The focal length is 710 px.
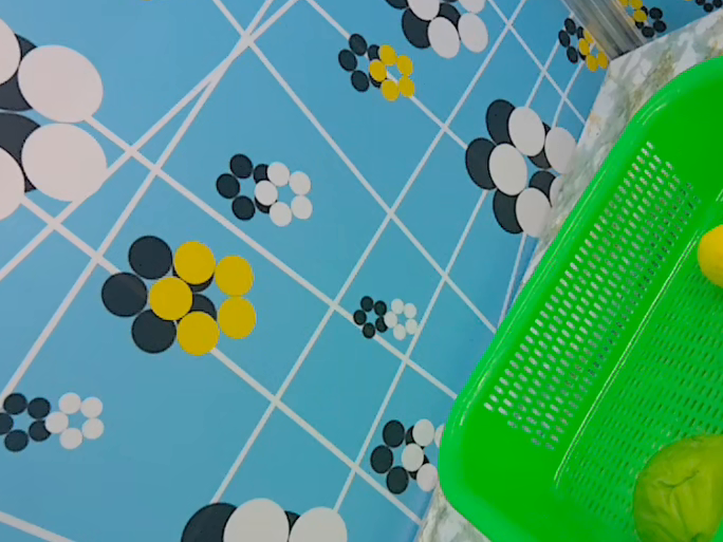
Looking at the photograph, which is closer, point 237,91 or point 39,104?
point 39,104

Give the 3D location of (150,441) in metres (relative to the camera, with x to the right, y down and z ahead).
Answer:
(-0.156, 0.124, 0.584)

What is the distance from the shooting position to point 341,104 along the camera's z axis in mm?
705

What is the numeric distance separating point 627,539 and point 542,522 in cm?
5.7

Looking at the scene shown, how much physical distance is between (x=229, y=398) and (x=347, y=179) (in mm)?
222

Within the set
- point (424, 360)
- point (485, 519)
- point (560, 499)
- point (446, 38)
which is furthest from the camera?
point (446, 38)

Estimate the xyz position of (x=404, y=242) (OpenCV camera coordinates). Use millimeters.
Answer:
(51, -27, 719)

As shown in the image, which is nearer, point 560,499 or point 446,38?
point 560,499

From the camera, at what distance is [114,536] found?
1.847 feet

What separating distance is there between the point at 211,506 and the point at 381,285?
0.788ft

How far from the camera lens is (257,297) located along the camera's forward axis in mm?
641

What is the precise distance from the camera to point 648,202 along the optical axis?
21.67 inches

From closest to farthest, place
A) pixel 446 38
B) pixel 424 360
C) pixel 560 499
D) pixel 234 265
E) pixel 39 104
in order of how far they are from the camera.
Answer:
1. pixel 560 499
2. pixel 39 104
3. pixel 234 265
4. pixel 424 360
5. pixel 446 38

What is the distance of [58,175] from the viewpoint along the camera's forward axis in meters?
0.58

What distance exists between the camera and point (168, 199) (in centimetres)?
61.7

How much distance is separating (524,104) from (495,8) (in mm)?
105

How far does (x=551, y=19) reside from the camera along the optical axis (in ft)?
2.81

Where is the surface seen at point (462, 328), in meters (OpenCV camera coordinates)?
(0.113, 0.055, 0.738)

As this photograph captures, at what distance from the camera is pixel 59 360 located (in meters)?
0.56

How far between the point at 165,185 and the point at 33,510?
24.7cm

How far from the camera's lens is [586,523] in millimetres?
479

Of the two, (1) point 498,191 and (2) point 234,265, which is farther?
(1) point 498,191

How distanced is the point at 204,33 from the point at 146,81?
68 mm
